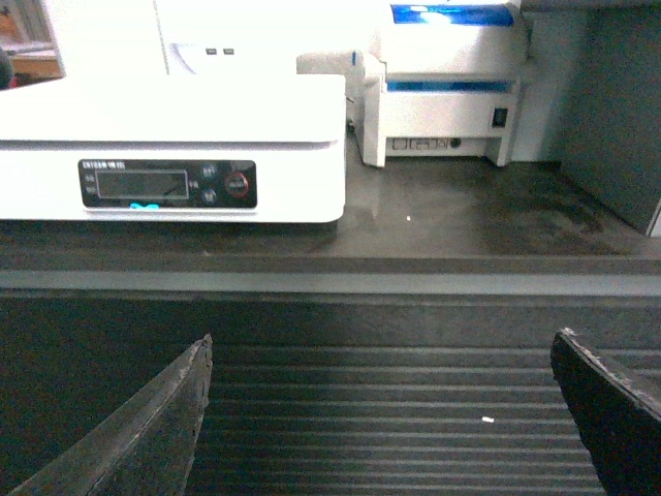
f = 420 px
The gripper's remaining advance to be level with the white printer-like machine near (445, 93) is 39.5 centimeters.
Measured left/right from the fingertips, the white printer-like machine near (445, 93) sits 10.0 centimeters right.
